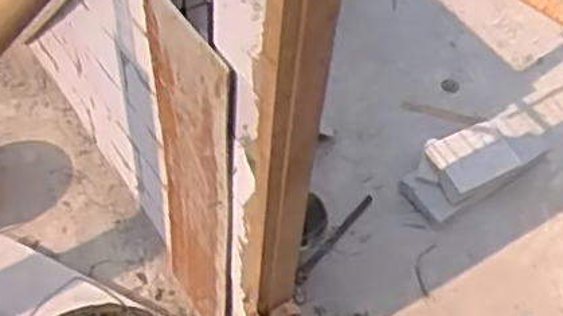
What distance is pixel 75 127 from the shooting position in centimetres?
244.8

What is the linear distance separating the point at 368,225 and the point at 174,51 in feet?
3.885

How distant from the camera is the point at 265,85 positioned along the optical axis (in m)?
1.212

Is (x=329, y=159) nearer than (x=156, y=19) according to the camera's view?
No

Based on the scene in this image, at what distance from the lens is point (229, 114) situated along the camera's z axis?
1.413 metres

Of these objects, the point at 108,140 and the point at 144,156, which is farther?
the point at 108,140

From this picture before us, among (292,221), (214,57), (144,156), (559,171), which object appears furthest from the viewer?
(559,171)

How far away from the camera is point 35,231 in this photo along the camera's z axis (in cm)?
227.6

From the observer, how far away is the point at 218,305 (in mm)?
2111

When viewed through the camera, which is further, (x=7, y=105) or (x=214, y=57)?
(x=7, y=105)

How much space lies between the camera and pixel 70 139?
244.4cm

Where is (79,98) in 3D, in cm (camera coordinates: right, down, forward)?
(-58.1, -17.1, 228.5)

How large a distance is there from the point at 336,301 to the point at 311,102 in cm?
119.4

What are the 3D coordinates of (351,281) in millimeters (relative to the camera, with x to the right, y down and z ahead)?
(210, 369, 2364)

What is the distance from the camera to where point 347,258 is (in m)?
2.394

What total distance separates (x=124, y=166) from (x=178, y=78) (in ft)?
2.788

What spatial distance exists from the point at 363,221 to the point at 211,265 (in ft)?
2.214

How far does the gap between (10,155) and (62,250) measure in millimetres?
342

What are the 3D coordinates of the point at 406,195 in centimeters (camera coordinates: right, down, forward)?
(39.4, 11.9, 247.0)

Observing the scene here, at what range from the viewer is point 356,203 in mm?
2471

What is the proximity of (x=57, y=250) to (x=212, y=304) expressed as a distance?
19.83 inches

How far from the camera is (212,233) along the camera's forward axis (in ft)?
5.835

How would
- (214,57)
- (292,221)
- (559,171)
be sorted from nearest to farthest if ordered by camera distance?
(214,57) < (292,221) < (559,171)
